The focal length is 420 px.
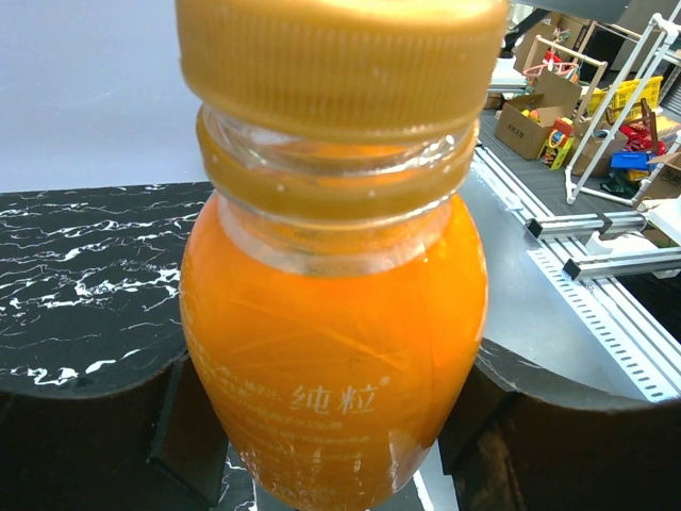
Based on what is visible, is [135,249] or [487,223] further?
[487,223]

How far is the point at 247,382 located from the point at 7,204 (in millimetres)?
831

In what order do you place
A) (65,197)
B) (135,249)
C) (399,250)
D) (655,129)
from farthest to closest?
(655,129) → (65,197) → (135,249) → (399,250)

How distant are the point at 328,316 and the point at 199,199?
2.443ft

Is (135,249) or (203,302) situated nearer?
(203,302)

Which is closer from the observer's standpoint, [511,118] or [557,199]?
[557,199]

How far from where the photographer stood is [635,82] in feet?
7.884

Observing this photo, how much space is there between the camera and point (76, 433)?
0.054 meters

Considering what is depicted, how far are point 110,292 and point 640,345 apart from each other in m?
0.771

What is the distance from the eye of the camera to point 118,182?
76.6 centimetres

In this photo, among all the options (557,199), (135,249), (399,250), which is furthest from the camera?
(557,199)

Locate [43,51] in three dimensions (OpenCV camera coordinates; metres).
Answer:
(-0.462, -0.321, 0.634)

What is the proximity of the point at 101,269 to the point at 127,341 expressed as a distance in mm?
145

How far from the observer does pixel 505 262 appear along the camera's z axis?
70.8 centimetres

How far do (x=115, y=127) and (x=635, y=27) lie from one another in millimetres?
3655

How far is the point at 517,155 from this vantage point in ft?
9.112

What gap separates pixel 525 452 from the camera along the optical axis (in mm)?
71

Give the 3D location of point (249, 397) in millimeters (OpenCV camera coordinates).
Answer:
(-17, 25, 74)

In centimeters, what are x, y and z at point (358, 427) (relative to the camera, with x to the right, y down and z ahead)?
(0.3, 3.1, 7.7)

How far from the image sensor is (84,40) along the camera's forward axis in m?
0.639

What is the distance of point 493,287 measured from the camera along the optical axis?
0.658 metres

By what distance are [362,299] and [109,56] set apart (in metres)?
0.781

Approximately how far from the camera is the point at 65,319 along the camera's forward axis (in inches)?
21.14
